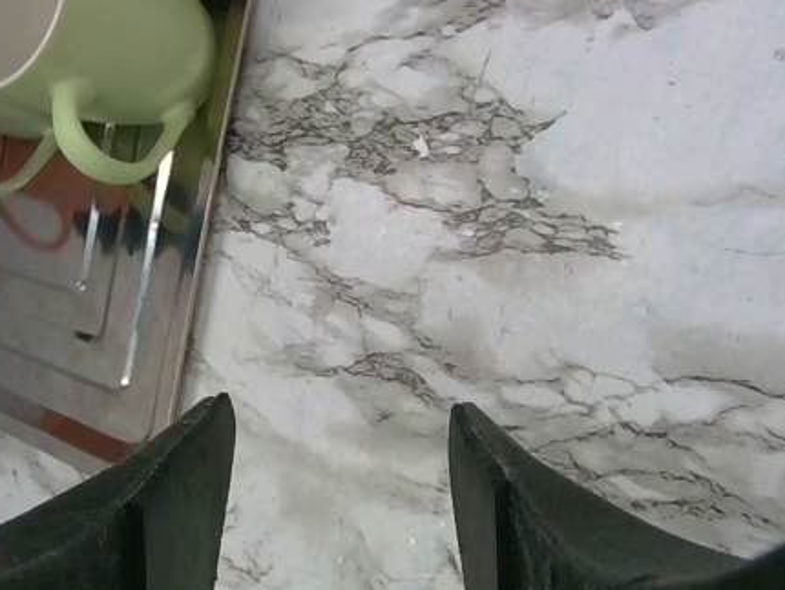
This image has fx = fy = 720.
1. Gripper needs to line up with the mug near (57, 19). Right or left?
Left.
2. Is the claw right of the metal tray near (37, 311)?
Yes.
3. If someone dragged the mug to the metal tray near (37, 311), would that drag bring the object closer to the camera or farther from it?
Farther.
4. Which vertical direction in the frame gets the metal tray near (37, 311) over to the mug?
Up.
